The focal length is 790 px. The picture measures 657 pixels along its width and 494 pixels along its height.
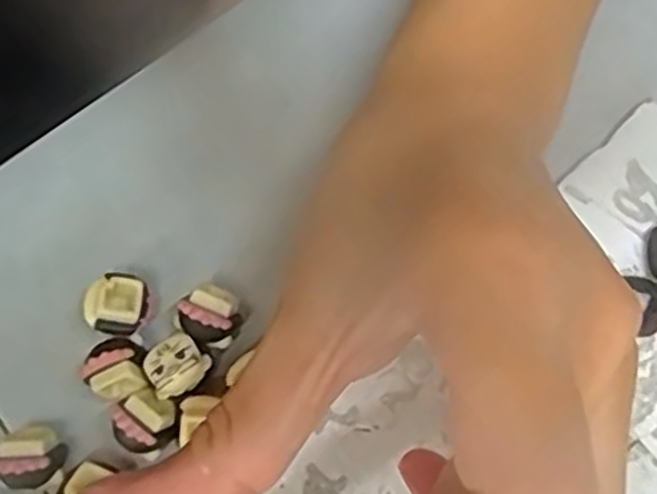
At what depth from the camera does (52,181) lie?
241mm

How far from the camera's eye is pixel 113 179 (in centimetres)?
23.9

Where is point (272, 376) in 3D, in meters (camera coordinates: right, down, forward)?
(-0.010, 0.024, 0.154)

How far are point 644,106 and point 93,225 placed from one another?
0.531 ft

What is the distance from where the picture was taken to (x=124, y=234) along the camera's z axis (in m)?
0.236

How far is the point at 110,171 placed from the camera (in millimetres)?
239

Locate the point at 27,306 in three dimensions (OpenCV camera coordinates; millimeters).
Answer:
(-83, 16, 235)

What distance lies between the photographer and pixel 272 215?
0.769ft

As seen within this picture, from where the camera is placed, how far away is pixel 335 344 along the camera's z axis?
148 mm

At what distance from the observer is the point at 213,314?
0.209m

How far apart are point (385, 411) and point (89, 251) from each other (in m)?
0.096

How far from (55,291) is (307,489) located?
9.1 centimetres

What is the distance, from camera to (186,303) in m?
0.210

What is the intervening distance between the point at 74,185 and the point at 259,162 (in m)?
0.053

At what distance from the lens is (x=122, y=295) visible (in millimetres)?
216

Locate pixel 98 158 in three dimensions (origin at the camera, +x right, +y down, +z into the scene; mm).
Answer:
(-66, -26, 240)
